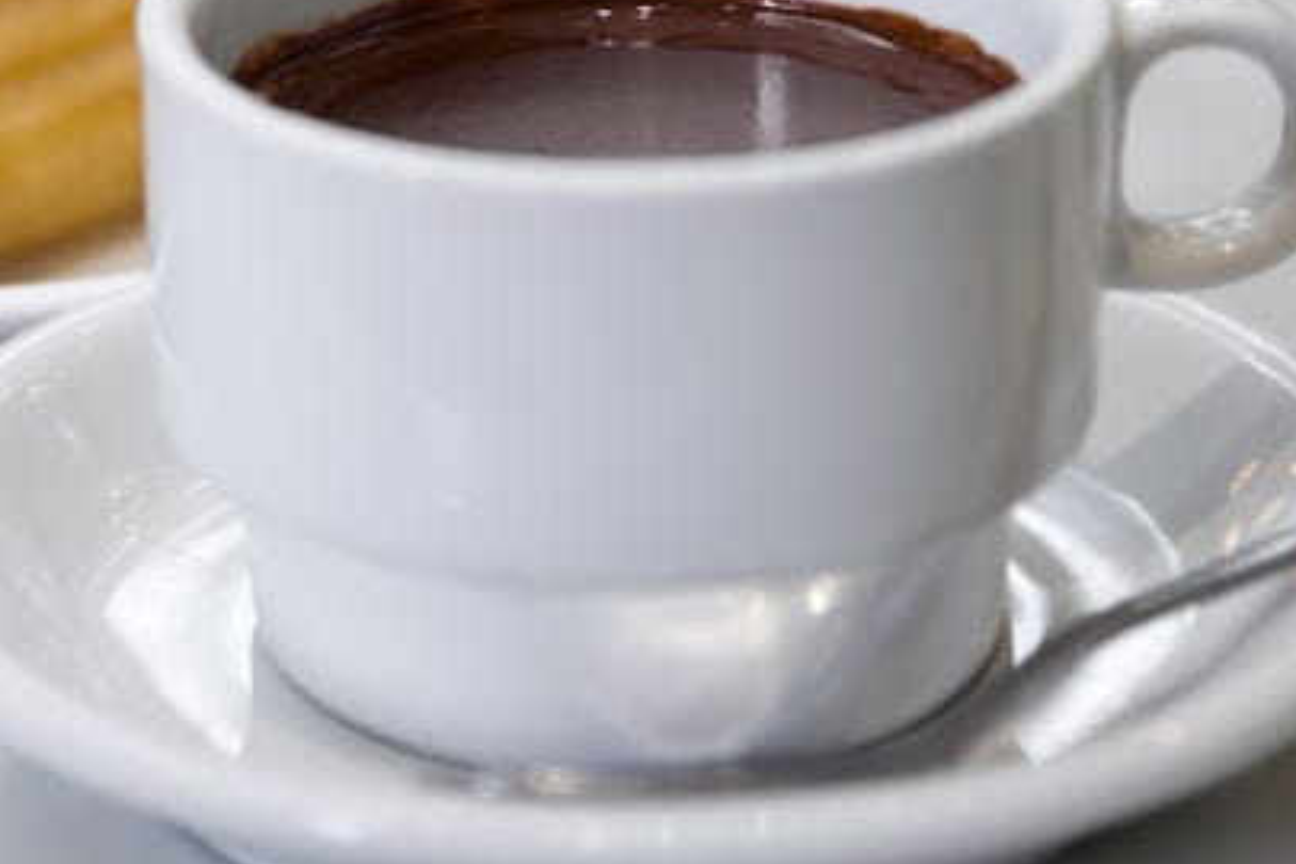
dist the metal spoon at (x=1201, y=584) to the white ceramic cup at (x=657, y=312) (centimetres): 7.2
